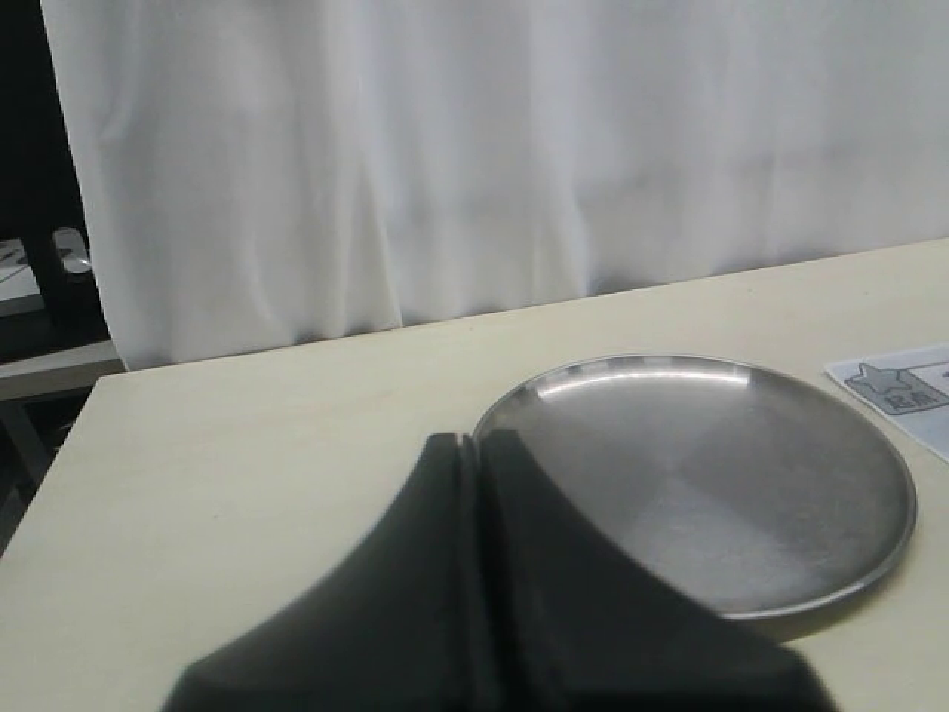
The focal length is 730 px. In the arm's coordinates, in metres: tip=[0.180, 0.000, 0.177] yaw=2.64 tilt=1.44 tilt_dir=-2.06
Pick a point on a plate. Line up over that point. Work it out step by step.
Plate: at (875, 496)
Where the gripper would land: below the picture
Gap right in the picture ~ 0.213 m
Gap up in the picture ~ 0.225 m
Picture right, in the arm's axes = (cos(yaw), sin(yaw)) = (cos(2.64), sin(2.64)) = (-0.877, 0.481)
Picture up, in the arm's axes = (-sin(yaw), cos(yaw)) = (-0.481, -0.877)
Move = gap right * picture right + gap up * picture up = 0.213 * (-0.877, 0.481) + 0.225 * (-0.481, -0.877) = (-0.295, -0.095) m
New position = tip + move = (0.180, 0.000) + (-0.295, -0.095) = (-0.115, -0.095) m
Distance to move = sqrt((-0.295)**2 + (-0.095)**2) = 0.310 m
Lined up already (within 0.02 m)? 0.310 >= 0.02, so no
